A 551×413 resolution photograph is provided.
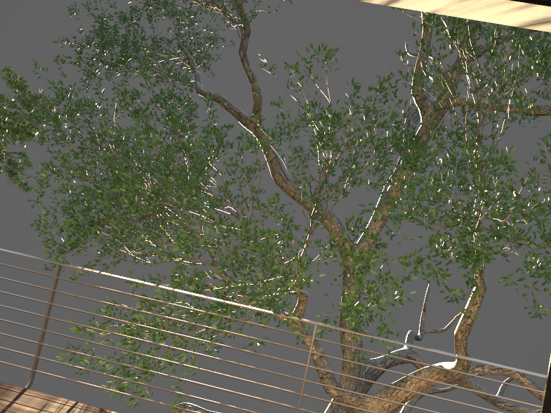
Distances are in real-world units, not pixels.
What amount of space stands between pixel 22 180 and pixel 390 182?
752 inches

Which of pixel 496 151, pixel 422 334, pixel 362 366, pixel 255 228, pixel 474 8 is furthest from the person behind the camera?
pixel 422 334

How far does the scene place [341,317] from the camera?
11.7 metres

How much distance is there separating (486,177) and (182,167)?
3793mm

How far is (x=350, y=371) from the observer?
11.4 m

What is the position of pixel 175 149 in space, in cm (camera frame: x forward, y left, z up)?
(739, 116, 68)

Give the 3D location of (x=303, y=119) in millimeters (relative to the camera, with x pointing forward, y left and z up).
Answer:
(6677, -305, 942)

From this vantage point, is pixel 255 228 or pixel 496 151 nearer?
pixel 496 151

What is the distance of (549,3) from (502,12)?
1.37 ft

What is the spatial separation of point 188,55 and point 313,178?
246 inches

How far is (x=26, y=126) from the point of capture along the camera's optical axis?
21204 millimetres

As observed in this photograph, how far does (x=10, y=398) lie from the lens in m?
3.73

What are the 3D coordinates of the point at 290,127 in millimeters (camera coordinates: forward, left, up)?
(6624, -160, 850)

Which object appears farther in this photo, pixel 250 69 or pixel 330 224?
pixel 330 224

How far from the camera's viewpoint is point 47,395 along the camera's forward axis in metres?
3.89

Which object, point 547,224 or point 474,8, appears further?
point 547,224

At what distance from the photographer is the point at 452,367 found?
9131 mm

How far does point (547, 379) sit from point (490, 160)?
3503 mm

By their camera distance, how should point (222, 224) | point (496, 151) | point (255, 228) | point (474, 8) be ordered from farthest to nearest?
point (222, 224) > point (255, 228) > point (496, 151) > point (474, 8)

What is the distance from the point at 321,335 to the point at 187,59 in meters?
7.42

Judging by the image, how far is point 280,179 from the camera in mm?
11489

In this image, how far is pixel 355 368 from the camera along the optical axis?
37.5 ft

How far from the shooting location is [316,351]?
9843 mm
